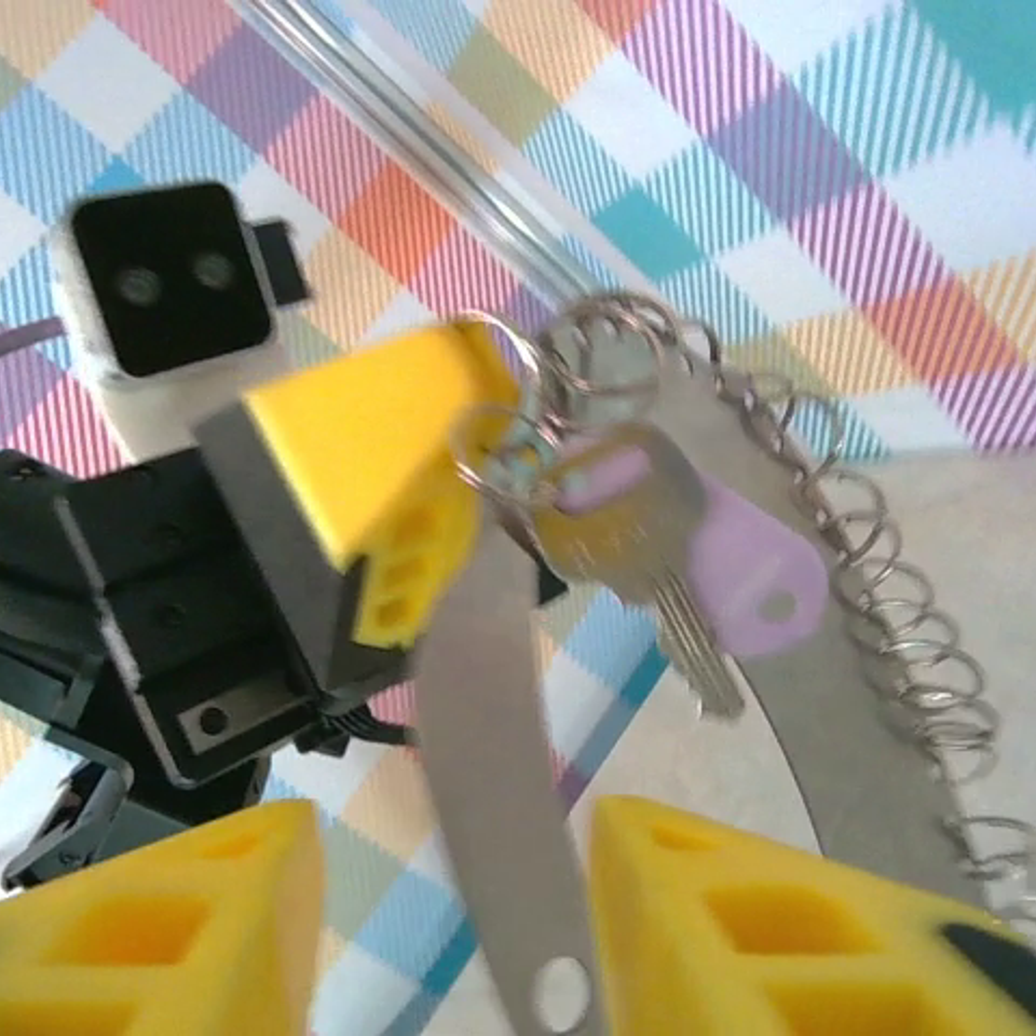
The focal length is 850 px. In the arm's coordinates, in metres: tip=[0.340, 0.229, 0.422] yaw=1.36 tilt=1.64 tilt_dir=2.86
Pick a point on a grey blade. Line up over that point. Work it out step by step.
Grey blade: at (465, 775)
Where the gripper would land: (472, 855)
Gap right in the picture ~ 0.002 m
Gap up in the picture ~ 0.008 m
Picture right, in the arm's axes = (cos(yaw), sin(yaw)) = (cos(1.36), sin(1.36)) = (0.209, 0.978)
Picture up, in the arm's axes = (-sin(yaw), cos(yaw)) = (-0.978, 0.209)
Move = gap right * picture right + gap up * picture up = 0.002 * (0.209, 0.978) + 0.008 * (-0.978, 0.209) = (-0.007, 0.004) m
Target = tip + move = (0.340, 0.229) + (-0.007, 0.004) = (0.333, 0.233) m
Length of the move = sqrt((-0.007)**2 + 0.004**2) = 0.008 m
Lined up to begin with (within 0.02 m)? 0.008 < 0.02, so yes
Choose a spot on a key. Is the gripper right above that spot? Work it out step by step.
Key: at (624, 540)
Where the gripper would land: (472, 855)
Gap right in the picture ~ 0.031 m
Gap up in the picture ~ 0.042 m
Picture right, in the arm's axes = (cos(yaw), sin(yaw)) = (cos(1.36), sin(1.36)) = (0.209, 0.978)
Picture up, in the arm's axes = (-sin(yaw), cos(yaw)) = (-0.978, 0.209)
Move = gap right * picture right + gap up * picture up = 0.031 * (0.209, 0.978) + 0.042 * (-0.978, 0.209) = (-0.035, 0.039) m
Target = tip + move = (0.340, 0.229) + (-0.035, 0.039) = (0.305, 0.268) m
Length of the move = sqrt((-0.035)**2 + 0.039**2) = 0.052 m
Lined up (within 0.02 m)? 0.052 >= 0.02, so no
